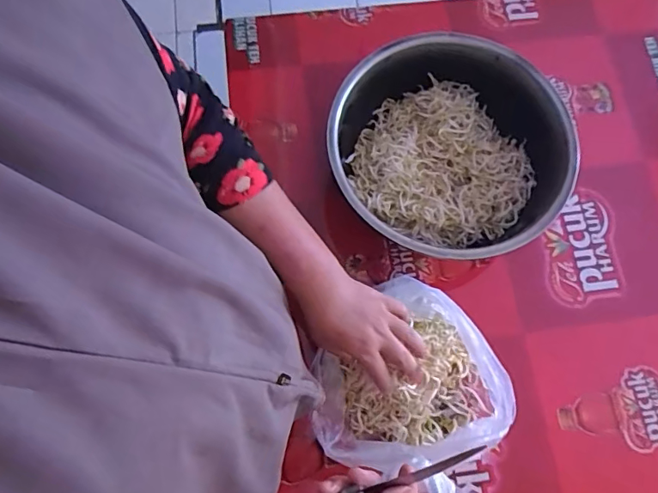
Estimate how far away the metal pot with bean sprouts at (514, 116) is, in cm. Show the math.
Edges: (326, 146), (579, 146)
Actual size ≈ 33.3 cm
Size in pixels = 579 − 326 = 253 px
Focal length ≈ 480 px
Distance from the camera = focal length × actual size / size in pixels = 480 × 33.3 / 253 = 63.2 cm
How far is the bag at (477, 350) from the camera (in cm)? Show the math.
Edges: (316, 377), (510, 377)
Actual size ≈ 22.8 cm
Size in pixels = 510 − 316 = 194 px
Distance from the camera = focal length × actual size / size in pixels = 480 × 22.8 / 194 = 56.4 cm
